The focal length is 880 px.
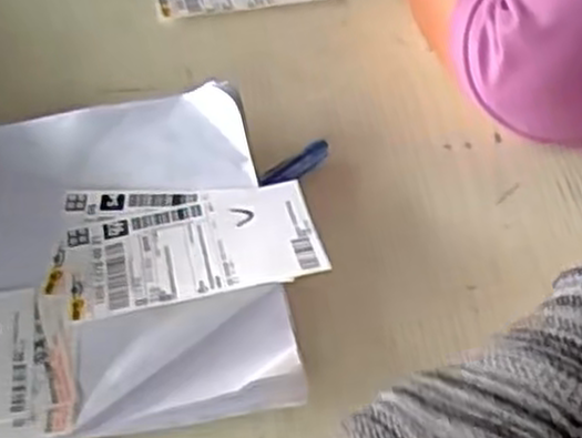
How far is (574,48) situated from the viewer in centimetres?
47.7

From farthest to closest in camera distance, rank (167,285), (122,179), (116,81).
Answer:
1. (116,81)
2. (122,179)
3. (167,285)

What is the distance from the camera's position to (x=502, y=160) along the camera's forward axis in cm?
53.3

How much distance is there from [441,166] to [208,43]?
17.9 cm

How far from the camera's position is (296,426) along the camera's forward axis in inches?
15.98

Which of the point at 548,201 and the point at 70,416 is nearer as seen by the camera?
the point at 70,416

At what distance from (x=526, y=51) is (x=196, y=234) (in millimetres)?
201

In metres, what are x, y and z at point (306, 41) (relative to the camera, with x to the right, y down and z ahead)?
(0.011, -0.122, 0.598)

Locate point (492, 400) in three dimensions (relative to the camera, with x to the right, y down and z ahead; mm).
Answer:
(49, 44, 224)

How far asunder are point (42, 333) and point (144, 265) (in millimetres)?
61

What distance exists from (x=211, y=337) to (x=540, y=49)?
0.23 m

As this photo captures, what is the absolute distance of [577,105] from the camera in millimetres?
502

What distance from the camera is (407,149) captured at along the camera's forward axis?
20.94 inches

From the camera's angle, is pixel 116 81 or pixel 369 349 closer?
pixel 369 349

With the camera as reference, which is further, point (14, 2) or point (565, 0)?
point (14, 2)

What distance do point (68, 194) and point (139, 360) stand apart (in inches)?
4.69

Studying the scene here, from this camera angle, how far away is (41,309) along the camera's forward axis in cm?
43.1

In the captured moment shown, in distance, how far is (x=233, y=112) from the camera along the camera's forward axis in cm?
49.8

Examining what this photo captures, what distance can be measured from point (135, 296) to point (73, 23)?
0.26 meters

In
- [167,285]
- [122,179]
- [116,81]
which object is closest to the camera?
[167,285]

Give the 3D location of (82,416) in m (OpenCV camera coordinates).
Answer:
(-0.093, 0.088, 0.390)

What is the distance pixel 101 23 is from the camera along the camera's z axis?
599mm

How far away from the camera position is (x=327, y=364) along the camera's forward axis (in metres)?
0.43
